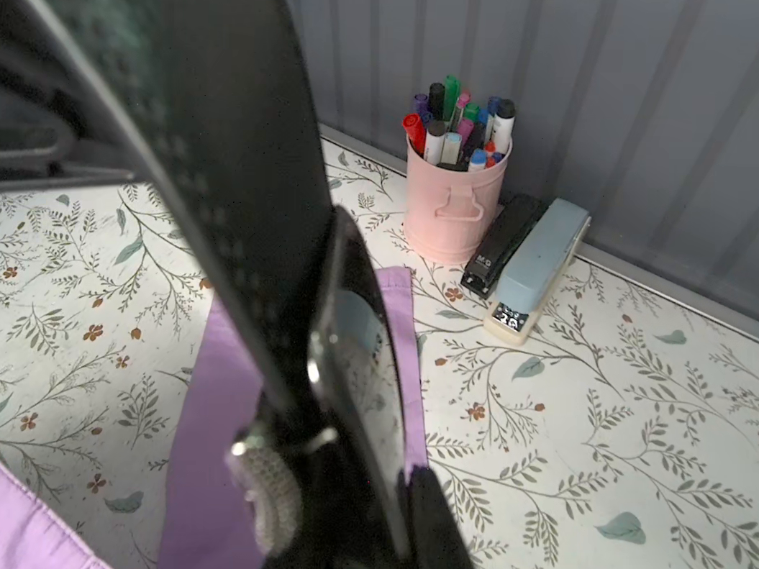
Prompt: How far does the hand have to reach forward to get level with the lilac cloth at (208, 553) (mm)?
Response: 133

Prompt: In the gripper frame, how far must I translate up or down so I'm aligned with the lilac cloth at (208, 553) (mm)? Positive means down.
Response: 243

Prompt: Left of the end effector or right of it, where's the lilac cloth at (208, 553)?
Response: left

